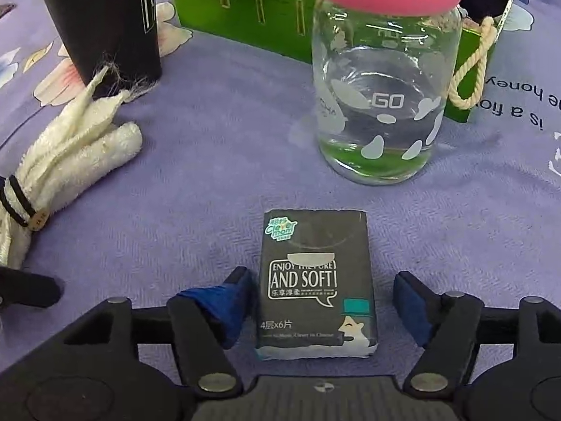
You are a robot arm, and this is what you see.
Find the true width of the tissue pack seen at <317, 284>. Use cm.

Around 4.4 centimetres, I'd say.

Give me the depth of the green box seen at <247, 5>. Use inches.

9.7 inches or so.

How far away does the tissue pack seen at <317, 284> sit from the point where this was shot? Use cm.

The camera is 13.4 centimetres from the tissue pack seen at <317, 284>.

